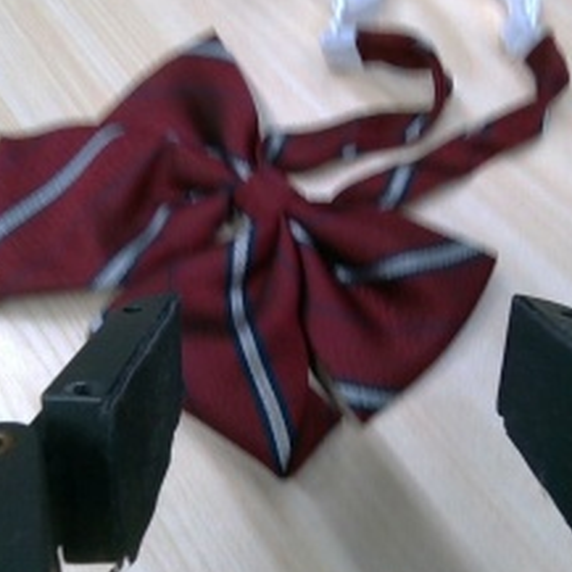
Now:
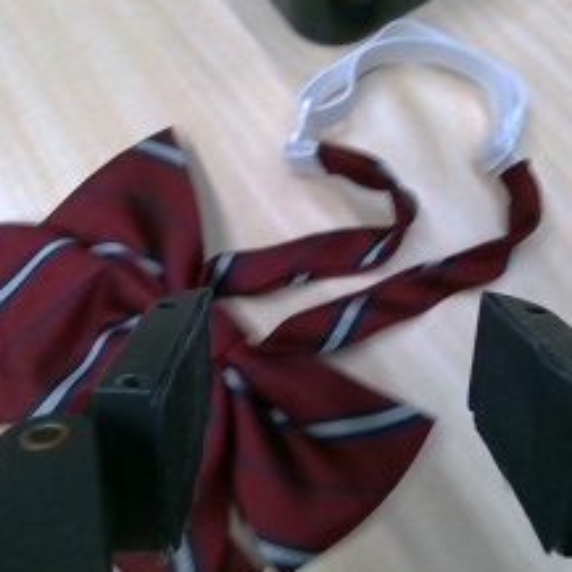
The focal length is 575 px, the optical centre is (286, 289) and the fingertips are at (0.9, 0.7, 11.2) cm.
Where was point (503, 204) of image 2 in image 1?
[529, 81]
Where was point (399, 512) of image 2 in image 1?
[471, 351]
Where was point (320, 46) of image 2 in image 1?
out of view
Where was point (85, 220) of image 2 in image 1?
[139, 115]
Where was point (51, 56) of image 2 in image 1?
out of view
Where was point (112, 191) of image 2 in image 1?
[164, 89]
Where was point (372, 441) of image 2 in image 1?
[442, 276]
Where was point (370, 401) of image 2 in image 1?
[435, 240]
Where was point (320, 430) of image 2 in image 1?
[389, 273]
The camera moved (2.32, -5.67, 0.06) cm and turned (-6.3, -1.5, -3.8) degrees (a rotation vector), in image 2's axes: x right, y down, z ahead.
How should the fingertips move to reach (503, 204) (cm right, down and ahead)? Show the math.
Match in image 1: (529, 81)
Lens distortion: small
Without the rotation = (529, 81) rotated by (6.3, 1.5, 3.8) degrees = (575, 22)
Disparity in y = 22 − 204 = -182 px
Pixels from centre = 22 − 289 = -267 px
Depth = (focal length × move down − pixels from centre × move ahead) / disparity = (575 × (-5.67) − (-267) × 0.06) / (-182) = (-3260.25 − (-16.02)) / (-182) = -3244.23 / (-182) = 17.8 cm
Right of the camera = (x − centre x) × depth / focal length = (503 − 286) × 17.8 / 575 = 6.7 cm
Down from the camera = (y − centre y) × depth / focal length = (204 − 289) × 17.8 / 575 = -2.6 cm
From the fingertips = (right, down, depth) − fingertips = (6.7, -2.6, 17.8) − (0.9, 0.7, 11.2) = (5.8, -3.3, 6.6) cm
Is that point where the fingertips would close? no
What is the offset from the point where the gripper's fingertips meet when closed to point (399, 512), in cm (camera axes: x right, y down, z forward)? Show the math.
Match in image 1: (471, 351)
Lens distortion: small
Without the rotation = (471, 351) rotated by (6.3, 1.5, 3.8) degrees = (484, 300)
Disparity in y = 300 − 512 = -212 px
Pixels from centre = 300 − 289 = 11 px
Depth = (focal length × move down − pixels from centre × move ahead) / disparity = (575 × (-5.67) − 11 × 0.06) / (-212) = (-3260.25 − 0.66) / (-212) = -3260.91 / (-212) = 15.4 cm
Right of the camera = (x − centre x) × depth / focal length = (399 − 286) × 15.4 / 575 = 3.0 cm
Down from the camera = (y − centre y) × depth / focal length = (512 − 289) × 15.4 / 575 = 6.0 cm
From the fingertips = (right, down, depth) − fingertips = (3.0, 6.0, 15.4) − (0.9, 0.7, 11.2) = (2.1, 5.3, 4.2) cm
Is that point where the fingertips would close? no
